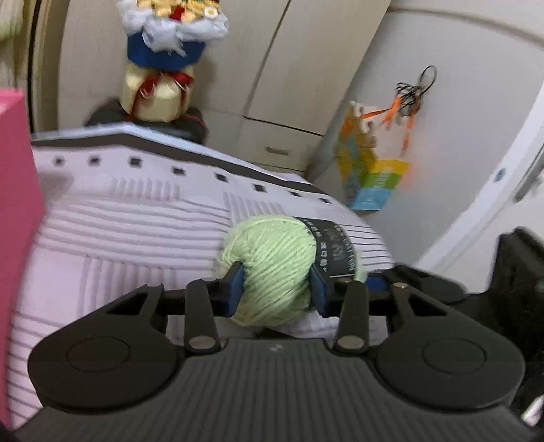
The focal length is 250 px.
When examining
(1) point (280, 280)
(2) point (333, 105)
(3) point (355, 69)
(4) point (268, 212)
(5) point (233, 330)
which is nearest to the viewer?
(1) point (280, 280)

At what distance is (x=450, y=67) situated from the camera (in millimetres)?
474

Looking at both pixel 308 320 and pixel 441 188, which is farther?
pixel 441 188

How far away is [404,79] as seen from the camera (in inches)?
25.31

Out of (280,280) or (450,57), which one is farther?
(450,57)

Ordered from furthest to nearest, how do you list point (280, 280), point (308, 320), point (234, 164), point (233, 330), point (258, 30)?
point (258, 30)
point (234, 164)
point (308, 320)
point (233, 330)
point (280, 280)

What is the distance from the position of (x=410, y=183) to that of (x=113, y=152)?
0.65m

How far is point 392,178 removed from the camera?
0.59m

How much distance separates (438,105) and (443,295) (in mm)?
578

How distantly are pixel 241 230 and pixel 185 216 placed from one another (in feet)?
0.33

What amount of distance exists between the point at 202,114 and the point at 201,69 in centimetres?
16.5

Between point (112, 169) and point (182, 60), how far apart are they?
38.5 centimetres

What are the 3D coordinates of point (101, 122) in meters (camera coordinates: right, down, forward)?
(-0.456, -0.231, 0.528)

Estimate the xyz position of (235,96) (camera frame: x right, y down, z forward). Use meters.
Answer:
(-0.133, -0.388, 0.800)

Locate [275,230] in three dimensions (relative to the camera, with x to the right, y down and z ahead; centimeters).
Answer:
(0.1, 1.3, 15.8)

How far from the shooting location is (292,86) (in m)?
0.82

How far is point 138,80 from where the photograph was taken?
495 mm

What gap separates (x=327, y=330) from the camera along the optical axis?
195mm

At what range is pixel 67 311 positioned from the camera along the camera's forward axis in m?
0.12

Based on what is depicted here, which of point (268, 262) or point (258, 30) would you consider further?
point (258, 30)

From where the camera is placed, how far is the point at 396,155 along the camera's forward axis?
578 mm

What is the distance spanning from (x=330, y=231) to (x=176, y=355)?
0.466ft

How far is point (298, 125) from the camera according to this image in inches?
37.35
